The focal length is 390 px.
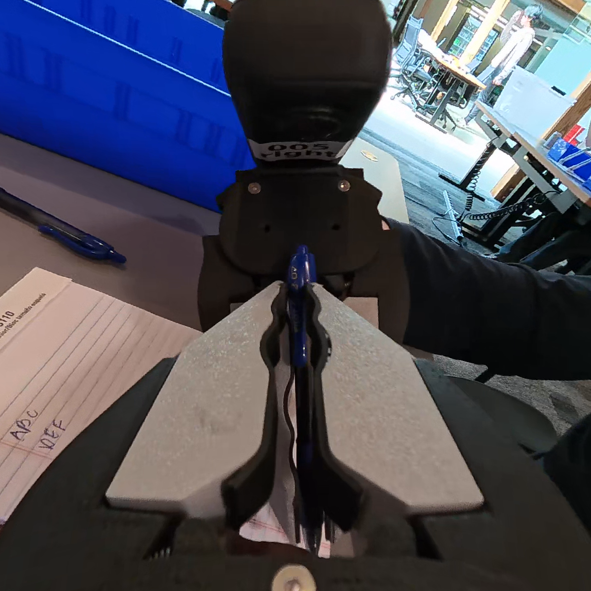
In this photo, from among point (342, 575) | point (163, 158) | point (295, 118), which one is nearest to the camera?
point (342, 575)

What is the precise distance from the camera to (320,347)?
0.344 feet

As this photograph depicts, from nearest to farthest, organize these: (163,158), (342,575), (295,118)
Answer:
(342,575) → (295,118) → (163,158)

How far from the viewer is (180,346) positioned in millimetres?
234

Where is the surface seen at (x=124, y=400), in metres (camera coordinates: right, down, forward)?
(-0.037, 0.023, 0.082)

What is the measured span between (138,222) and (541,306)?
1.210 feet

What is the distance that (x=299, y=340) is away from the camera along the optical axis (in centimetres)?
15.2

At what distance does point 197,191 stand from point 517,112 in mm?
3826

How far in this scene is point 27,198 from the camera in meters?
0.277

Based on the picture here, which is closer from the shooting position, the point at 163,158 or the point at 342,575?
the point at 342,575

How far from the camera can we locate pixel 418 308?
12.71 inches

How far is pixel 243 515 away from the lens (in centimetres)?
7.0

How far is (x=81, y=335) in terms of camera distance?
212 mm

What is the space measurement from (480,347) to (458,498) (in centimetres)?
34.0

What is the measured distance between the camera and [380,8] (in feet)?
0.330

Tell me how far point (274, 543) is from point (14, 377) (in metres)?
0.146

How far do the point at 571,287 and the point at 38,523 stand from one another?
439 mm

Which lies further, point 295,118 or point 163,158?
point 163,158

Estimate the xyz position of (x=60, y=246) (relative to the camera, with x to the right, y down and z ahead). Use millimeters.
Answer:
(-154, -30, 256)

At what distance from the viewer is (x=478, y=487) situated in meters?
0.064

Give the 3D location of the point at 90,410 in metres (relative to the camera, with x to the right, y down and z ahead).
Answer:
(-0.100, 0.057, 0.185)
